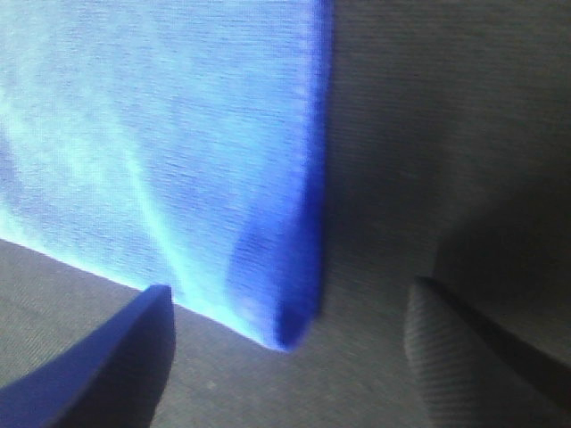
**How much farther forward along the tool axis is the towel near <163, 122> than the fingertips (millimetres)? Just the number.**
50

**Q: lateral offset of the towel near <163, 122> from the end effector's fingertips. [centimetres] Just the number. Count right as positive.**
-4.0

